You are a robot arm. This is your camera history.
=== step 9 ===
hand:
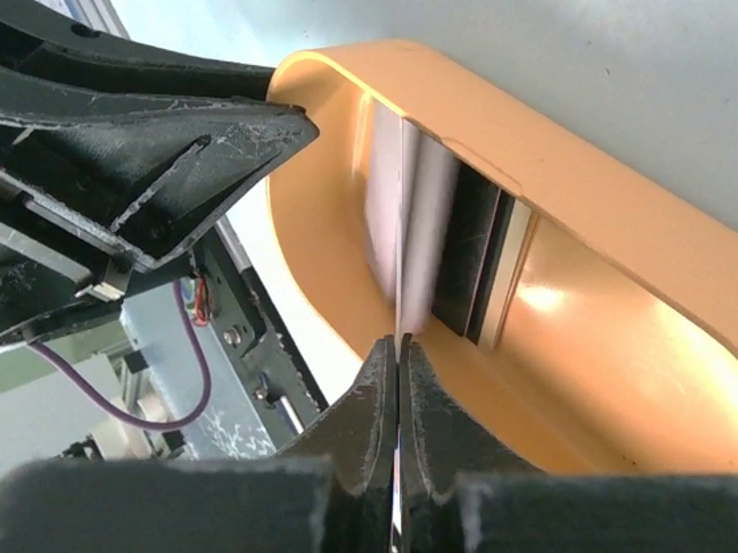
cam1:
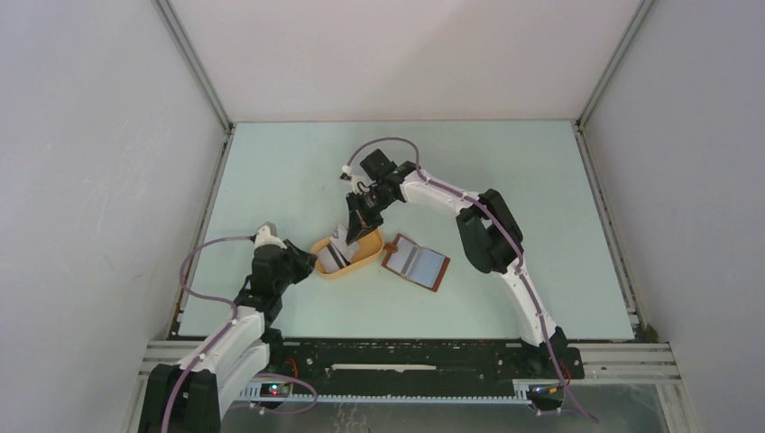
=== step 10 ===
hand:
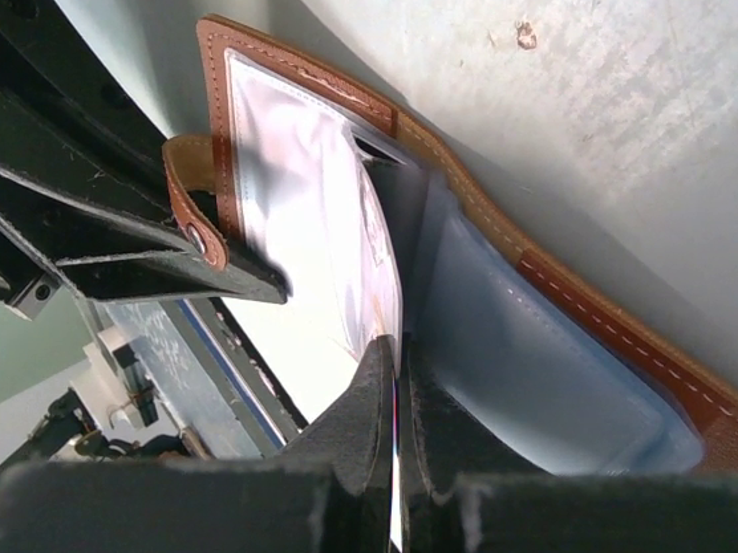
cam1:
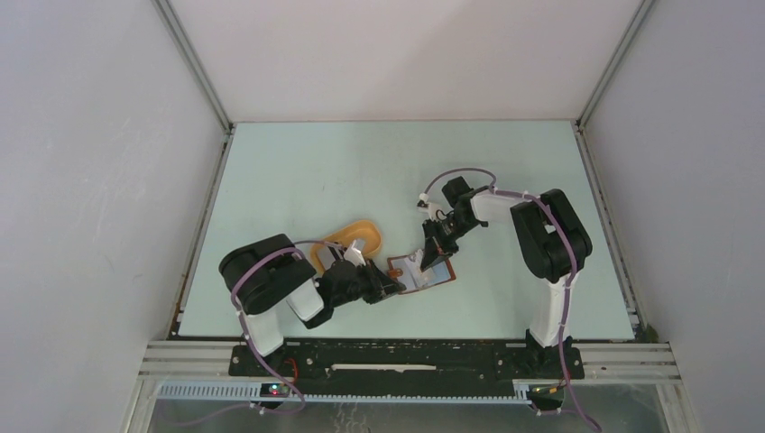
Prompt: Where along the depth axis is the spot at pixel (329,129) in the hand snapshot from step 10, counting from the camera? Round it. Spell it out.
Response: Fourteen centimetres

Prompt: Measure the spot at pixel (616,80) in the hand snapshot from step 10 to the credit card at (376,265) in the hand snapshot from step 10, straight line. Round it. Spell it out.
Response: Seven centimetres

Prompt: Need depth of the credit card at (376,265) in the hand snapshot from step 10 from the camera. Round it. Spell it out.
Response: Fourteen centimetres

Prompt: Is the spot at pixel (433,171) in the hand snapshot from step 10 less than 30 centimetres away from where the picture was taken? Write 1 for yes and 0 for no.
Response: 1

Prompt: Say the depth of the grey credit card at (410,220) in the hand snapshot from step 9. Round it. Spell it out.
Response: Nineteen centimetres

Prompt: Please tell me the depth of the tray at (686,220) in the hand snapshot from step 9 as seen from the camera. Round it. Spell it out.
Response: Thirteen centimetres

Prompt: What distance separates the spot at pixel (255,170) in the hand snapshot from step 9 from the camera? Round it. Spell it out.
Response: Twenty-one centimetres

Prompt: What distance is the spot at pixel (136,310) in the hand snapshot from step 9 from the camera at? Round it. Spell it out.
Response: Seventy-six centimetres

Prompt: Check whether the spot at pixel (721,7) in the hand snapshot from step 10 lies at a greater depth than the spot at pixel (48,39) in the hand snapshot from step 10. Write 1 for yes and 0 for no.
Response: 0

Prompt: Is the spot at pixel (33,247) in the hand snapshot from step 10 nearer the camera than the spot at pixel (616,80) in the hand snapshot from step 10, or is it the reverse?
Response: The spot at pixel (616,80) in the hand snapshot from step 10

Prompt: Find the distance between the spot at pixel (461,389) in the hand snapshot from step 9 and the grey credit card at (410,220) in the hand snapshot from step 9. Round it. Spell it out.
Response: Six centimetres

